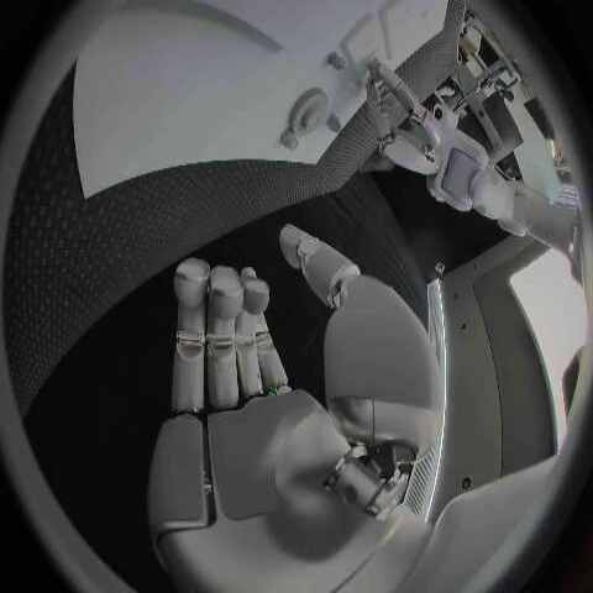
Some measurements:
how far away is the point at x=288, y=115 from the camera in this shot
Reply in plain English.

The point at x=288, y=115 appears at a camera distance of 6.3 inches.

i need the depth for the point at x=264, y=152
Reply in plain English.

The estimated depth of the point at x=264, y=152 from the camera is 7.7 inches.

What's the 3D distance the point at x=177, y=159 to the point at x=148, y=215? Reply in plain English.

The real-world distance between the point at x=177, y=159 and the point at x=148, y=215 is approximately 2.3 inches.

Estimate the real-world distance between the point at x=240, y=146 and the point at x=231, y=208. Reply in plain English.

Straight-line distance, the point at x=240, y=146 to the point at x=231, y=208: 4.1 inches.

